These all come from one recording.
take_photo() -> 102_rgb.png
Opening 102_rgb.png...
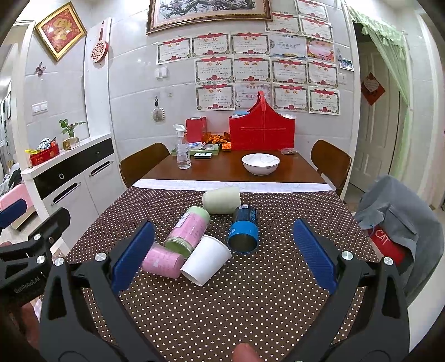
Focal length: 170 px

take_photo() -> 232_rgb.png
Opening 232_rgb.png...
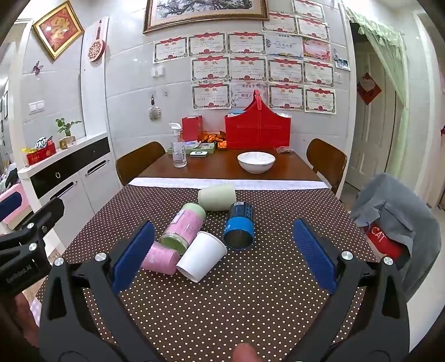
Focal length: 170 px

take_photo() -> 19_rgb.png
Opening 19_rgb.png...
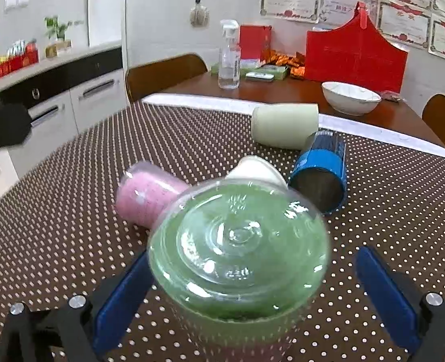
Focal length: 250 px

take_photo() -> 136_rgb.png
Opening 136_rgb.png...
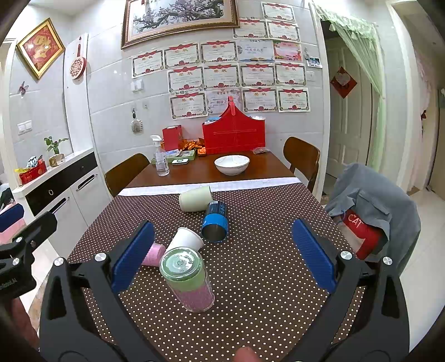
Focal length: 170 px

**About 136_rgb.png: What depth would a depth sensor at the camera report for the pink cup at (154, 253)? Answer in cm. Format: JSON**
{"result_cm": 33.4}

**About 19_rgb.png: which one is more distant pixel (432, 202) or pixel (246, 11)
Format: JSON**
{"result": "pixel (246, 11)"}

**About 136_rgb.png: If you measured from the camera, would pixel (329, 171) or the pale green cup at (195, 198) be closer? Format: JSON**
{"result": "pale green cup at (195, 198)"}

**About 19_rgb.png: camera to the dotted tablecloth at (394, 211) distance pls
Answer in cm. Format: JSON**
{"result_cm": 27.1}

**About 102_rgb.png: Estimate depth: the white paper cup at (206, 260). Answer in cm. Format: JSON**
{"result_cm": 28.7}

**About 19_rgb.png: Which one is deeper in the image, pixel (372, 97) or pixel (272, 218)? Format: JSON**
{"result": "pixel (372, 97)"}

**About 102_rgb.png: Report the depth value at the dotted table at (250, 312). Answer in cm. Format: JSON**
{"result_cm": 22.4}

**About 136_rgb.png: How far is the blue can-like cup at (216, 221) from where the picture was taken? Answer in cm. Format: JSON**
{"result_cm": 41.3}

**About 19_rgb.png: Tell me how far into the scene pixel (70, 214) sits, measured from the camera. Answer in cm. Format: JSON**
{"result_cm": 28.6}

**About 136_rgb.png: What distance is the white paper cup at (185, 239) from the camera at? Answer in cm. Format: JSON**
{"result_cm": 36.1}

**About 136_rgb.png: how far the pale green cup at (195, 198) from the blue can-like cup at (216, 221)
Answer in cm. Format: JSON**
{"result_cm": 14.3}

